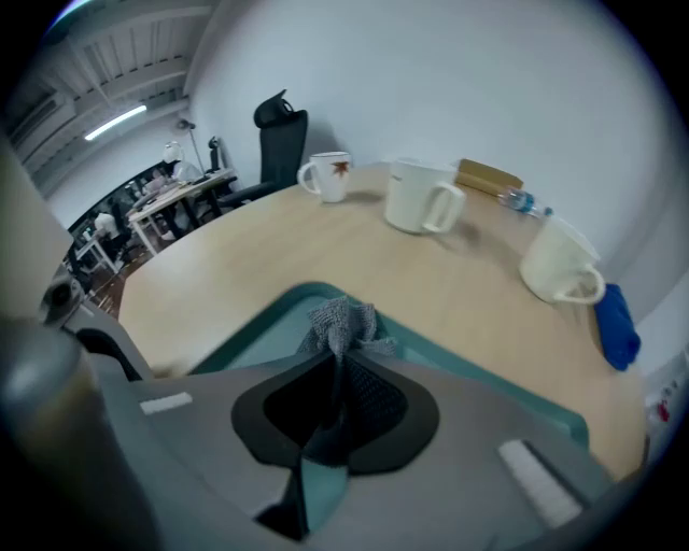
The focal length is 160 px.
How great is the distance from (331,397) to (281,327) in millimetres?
71

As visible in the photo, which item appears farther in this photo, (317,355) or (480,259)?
(480,259)

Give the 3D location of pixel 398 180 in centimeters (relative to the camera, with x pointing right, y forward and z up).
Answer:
(7.6, 19.4, 12.2)

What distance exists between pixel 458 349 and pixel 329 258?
16.4cm

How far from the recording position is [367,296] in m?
0.157

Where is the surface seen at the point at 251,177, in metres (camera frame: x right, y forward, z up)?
(-1.090, 1.634, 1.138)

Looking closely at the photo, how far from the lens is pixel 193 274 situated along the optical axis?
190 millimetres

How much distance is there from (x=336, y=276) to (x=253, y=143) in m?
1.928

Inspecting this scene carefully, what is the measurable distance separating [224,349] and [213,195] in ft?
5.420

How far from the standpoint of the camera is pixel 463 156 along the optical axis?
0.471 metres

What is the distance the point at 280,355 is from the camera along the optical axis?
0.383 ft

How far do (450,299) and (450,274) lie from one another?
0.038m

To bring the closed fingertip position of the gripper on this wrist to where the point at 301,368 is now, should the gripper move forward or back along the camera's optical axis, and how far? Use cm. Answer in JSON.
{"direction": "back", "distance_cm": 2.9}

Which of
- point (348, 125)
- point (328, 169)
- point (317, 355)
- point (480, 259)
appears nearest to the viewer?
point (317, 355)

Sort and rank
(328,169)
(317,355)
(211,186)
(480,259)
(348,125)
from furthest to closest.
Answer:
1. (211,186)
2. (348,125)
3. (328,169)
4. (480,259)
5. (317,355)

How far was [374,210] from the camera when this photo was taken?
0.960 ft

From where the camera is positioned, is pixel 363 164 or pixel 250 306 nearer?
pixel 250 306

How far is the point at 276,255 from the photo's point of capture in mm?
209

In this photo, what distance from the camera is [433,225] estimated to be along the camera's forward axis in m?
0.209

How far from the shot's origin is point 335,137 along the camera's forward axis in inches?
30.03

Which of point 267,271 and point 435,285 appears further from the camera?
point 267,271

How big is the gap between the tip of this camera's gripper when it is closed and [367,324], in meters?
0.036

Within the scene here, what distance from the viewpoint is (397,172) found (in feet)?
0.622

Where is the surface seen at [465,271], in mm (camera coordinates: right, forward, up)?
(153, 172, 0)

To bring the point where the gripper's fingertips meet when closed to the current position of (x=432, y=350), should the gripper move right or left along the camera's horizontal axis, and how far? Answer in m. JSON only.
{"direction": "right", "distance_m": 0.077}

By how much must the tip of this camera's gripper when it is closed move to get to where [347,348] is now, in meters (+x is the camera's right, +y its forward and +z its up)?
(0.010, -0.001, 0.000)

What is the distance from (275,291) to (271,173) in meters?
1.023
